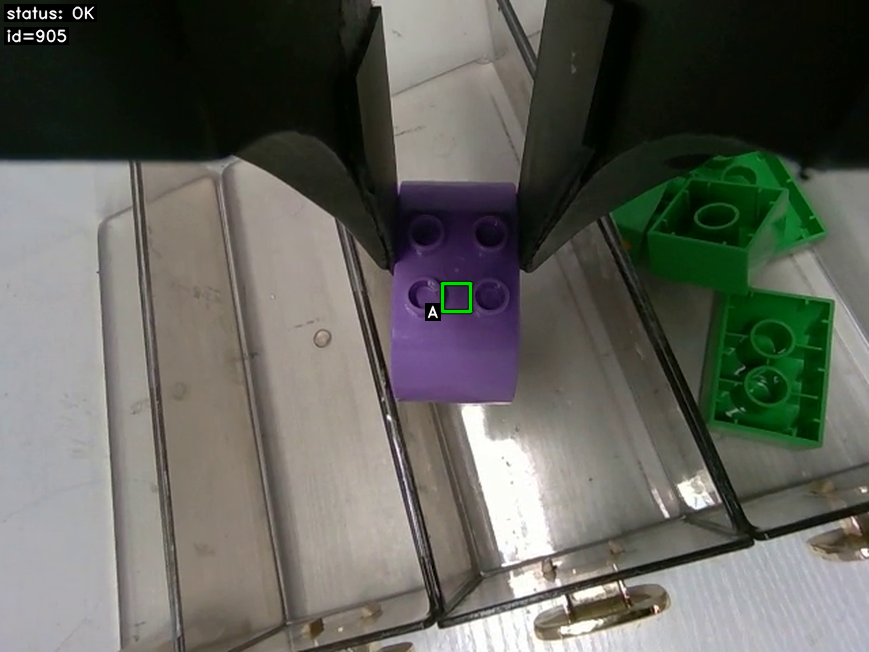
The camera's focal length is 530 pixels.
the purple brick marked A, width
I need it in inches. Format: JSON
{"answer_in": 1.2}
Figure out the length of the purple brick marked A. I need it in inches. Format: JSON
{"answer_in": 2.3}
